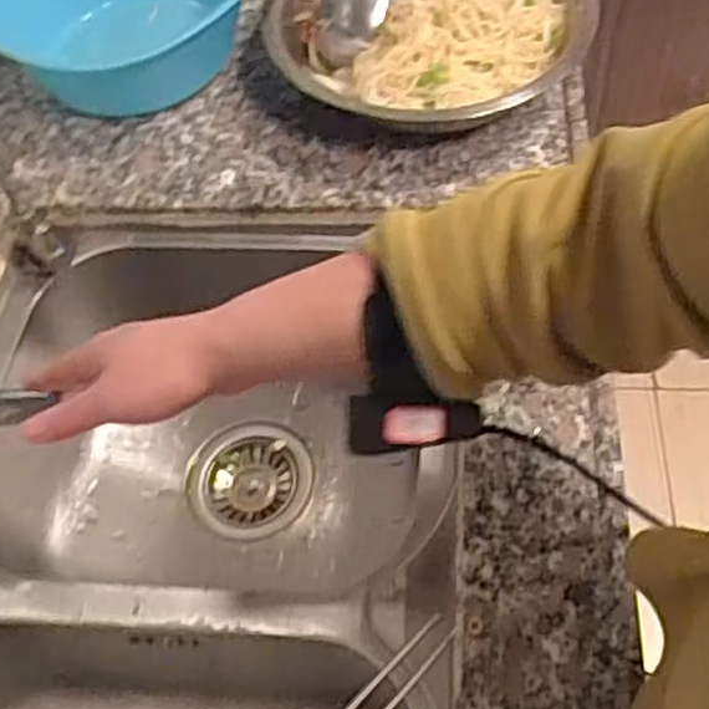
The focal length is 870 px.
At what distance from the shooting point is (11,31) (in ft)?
2.82

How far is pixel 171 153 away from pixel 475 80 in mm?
273

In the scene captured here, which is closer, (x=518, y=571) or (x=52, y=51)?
(x=518, y=571)

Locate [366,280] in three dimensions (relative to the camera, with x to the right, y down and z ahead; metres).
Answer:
(0.006, -0.037, 0.428)

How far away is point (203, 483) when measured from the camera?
81.2 cm

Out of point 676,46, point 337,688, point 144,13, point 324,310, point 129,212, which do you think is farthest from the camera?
point 676,46

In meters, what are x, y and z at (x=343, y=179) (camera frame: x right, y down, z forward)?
(-0.009, -0.147, 0.727)

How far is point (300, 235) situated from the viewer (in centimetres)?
73.7

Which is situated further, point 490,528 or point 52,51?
point 52,51

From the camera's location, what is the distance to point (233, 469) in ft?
2.70

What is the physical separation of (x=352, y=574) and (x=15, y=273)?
0.38m

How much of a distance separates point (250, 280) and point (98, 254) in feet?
0.43

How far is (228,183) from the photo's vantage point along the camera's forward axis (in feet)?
2.41

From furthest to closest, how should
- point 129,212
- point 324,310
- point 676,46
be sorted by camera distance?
point 676,46 > point 129,212 > point 324,310

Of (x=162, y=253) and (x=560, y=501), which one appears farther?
(x=162, y=253)

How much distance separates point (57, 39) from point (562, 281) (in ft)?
2.25

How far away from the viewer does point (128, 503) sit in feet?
2.60

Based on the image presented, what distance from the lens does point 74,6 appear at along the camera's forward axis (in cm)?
85.8

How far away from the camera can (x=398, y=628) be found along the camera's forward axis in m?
0.55

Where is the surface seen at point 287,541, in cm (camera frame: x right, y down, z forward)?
(-5.6, 15.8, 76.1)

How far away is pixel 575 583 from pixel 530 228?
24.2 centimetres

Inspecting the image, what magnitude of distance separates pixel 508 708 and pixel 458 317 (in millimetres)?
231

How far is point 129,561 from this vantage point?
2.480 feet
